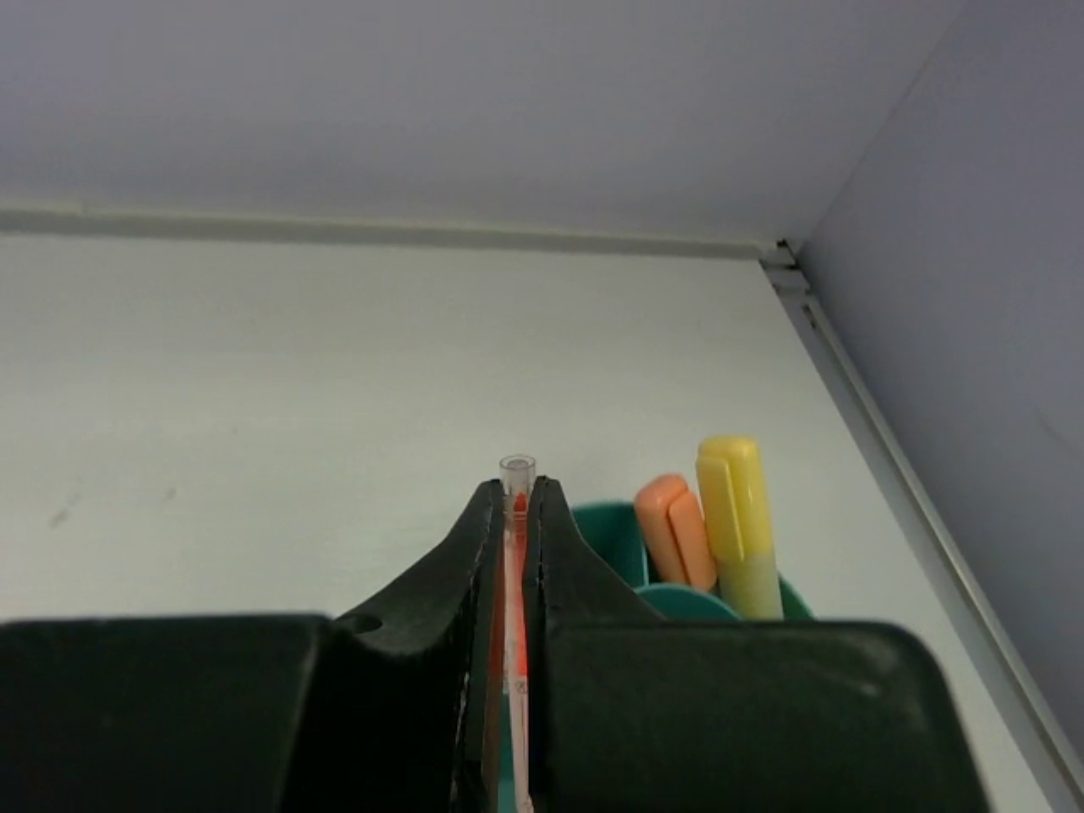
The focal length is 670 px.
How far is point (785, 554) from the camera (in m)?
0.379
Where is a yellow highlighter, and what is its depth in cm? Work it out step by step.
Position in the image: (729, 458)
Edge pixels: (708, 534), (770, 523)
Size in pixels = √((770 - 708)² + (534 - 523)²) = 63 px
Real size ≈ 2.2 cm
Depth = focal length × real size / size in pixels = 670 × 2.2 / 63 = 23.4 cm
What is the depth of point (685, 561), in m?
0.247
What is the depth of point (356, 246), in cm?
45.5
